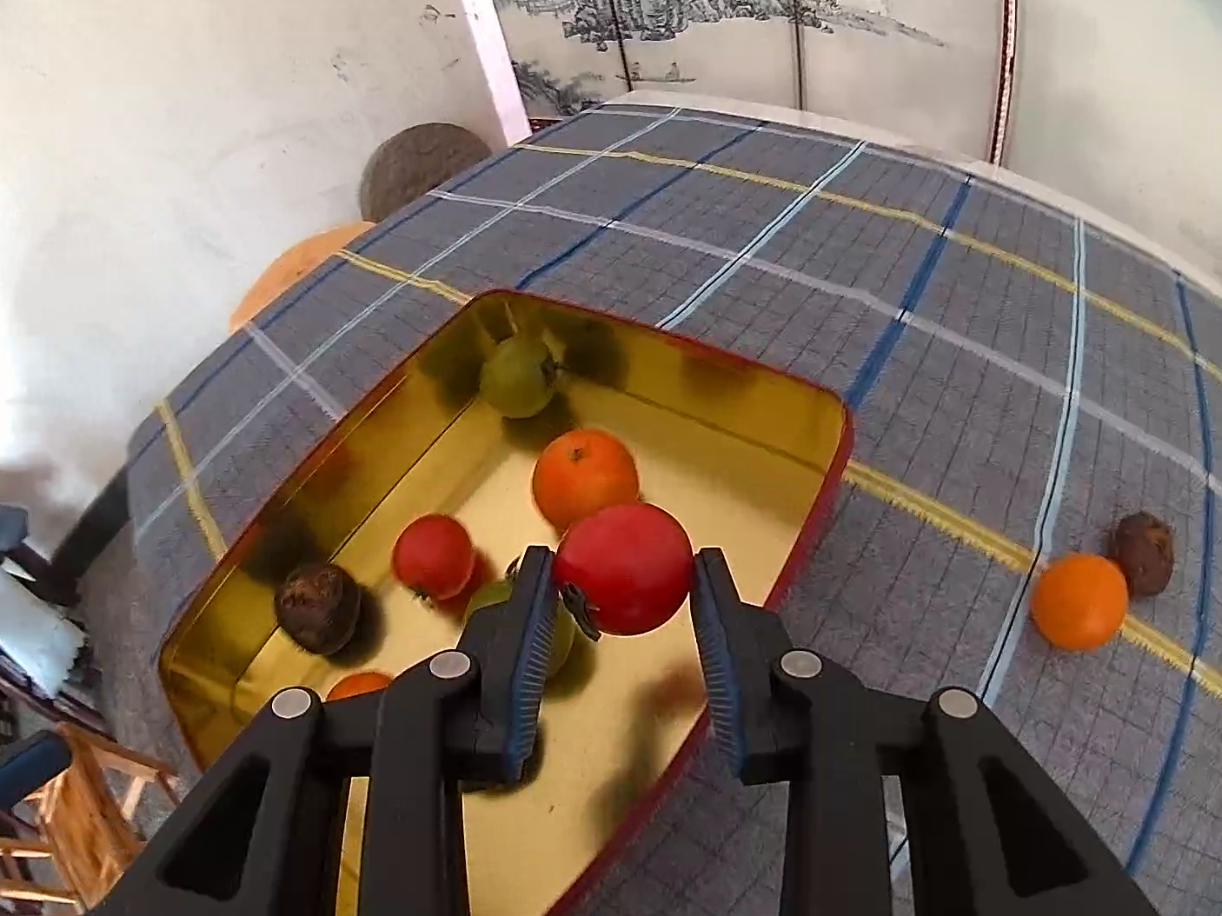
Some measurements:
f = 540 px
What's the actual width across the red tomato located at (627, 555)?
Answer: 2.8 centimeters.
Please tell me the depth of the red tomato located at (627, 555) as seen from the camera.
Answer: 10.7 centimeters.
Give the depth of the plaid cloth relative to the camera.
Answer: 20.8 centimeters.
